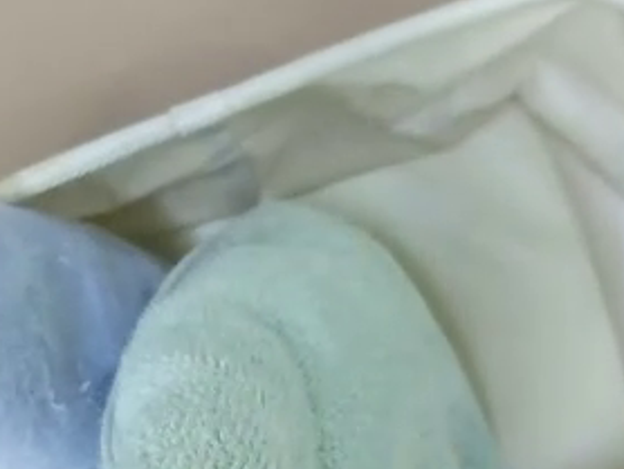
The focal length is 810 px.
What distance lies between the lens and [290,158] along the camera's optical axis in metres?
0.301

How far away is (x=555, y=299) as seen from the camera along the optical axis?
0.335 m

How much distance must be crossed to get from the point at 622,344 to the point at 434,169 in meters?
0.109

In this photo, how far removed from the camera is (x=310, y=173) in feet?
1.065

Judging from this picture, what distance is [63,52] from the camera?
35.3 centimetres

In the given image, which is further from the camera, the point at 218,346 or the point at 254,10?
the point at 254,10

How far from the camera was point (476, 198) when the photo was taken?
33.7cm

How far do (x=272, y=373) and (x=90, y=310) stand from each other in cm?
10.2

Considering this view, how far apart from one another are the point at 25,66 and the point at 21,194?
0.159 metres

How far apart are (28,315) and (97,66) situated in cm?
19.0

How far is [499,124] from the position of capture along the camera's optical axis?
335 millimetres

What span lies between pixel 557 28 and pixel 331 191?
12.5 cm

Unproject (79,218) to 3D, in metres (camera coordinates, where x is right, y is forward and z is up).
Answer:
(-0.079, 0.270, 0.006)

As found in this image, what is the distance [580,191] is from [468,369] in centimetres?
8.8

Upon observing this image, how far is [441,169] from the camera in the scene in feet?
1.108

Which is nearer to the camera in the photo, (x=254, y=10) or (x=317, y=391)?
(x=317, y=391)

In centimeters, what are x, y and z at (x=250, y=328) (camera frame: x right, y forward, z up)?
(-1.1, 14.4, -1.7)

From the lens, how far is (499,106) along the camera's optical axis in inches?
12.75

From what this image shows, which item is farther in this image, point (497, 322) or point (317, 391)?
point (497, 322)

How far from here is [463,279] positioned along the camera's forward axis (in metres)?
0.337

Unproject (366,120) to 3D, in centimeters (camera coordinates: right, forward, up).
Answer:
(1.9, 27.9, 3.9)
